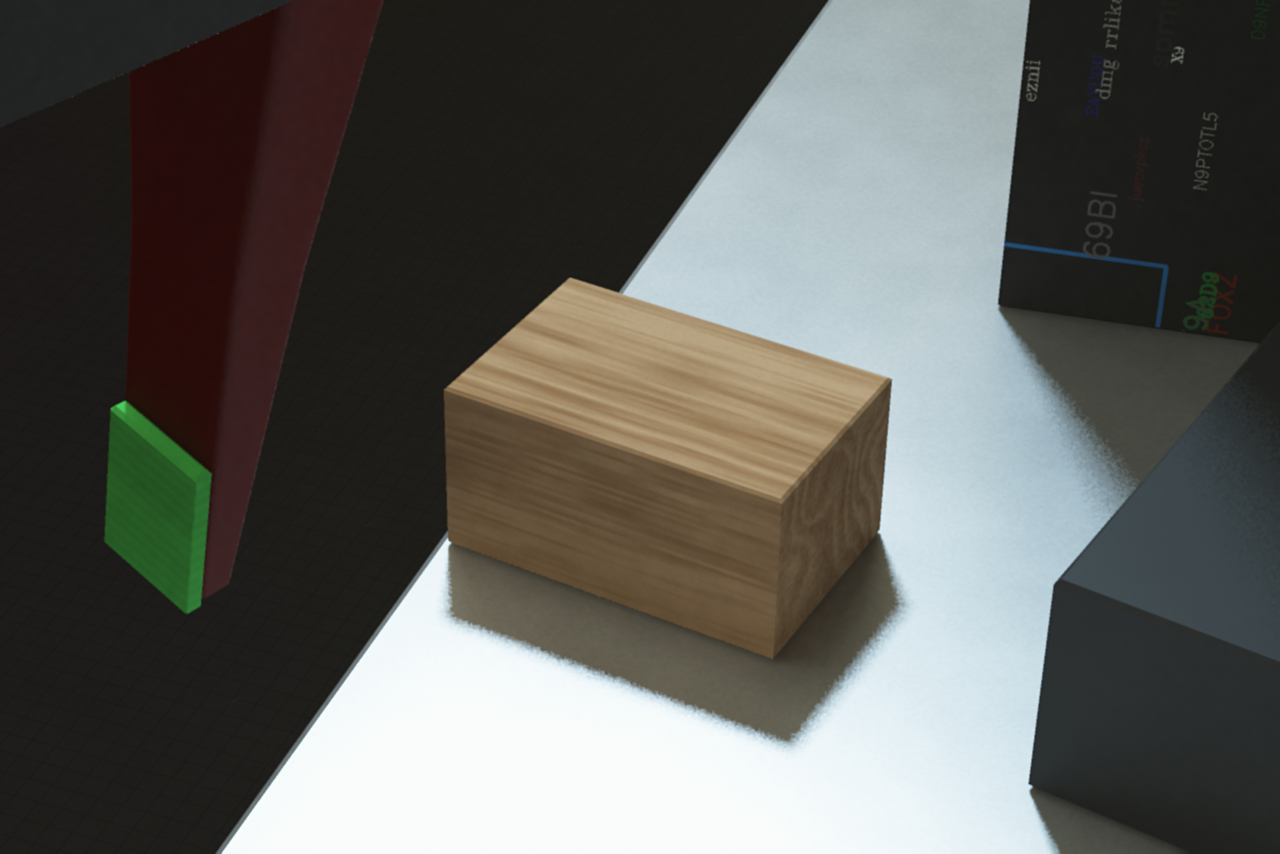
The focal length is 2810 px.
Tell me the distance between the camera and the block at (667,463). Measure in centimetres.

about 43.8 cm

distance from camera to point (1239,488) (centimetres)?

about 42.0 cm

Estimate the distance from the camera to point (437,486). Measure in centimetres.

about 179.6 cm

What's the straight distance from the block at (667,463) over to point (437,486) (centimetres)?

about 136.5 cm

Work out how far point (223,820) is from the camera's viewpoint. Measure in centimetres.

about 153.7 cm

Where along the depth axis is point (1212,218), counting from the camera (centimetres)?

about 51.4 cm

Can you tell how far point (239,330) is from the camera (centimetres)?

about 28.4 cm

